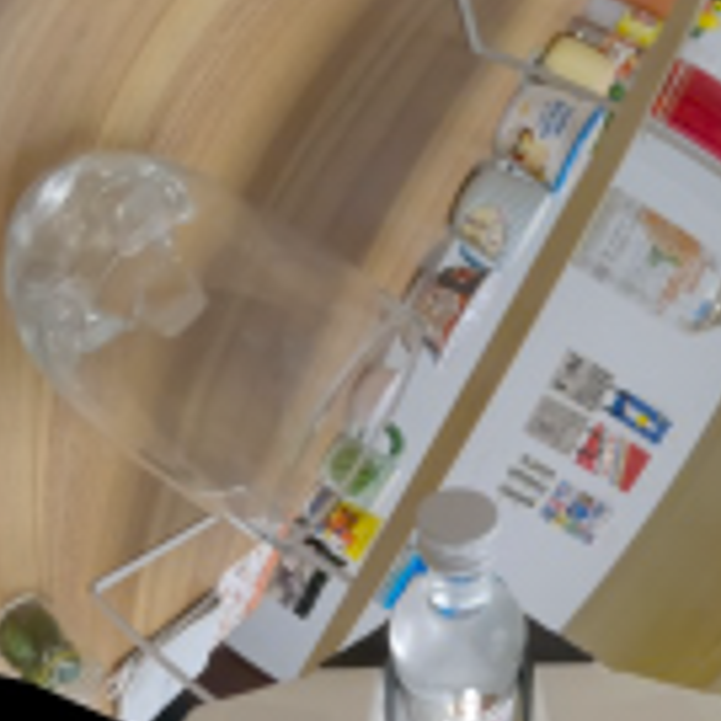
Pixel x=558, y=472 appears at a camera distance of 184 cm.
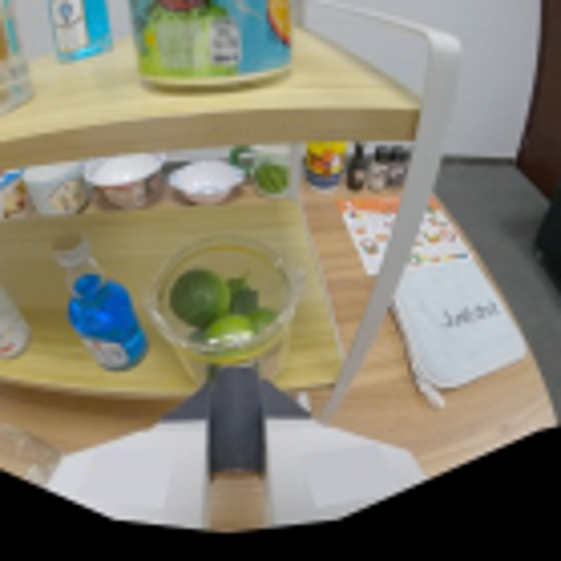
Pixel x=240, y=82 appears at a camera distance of 10 cm.
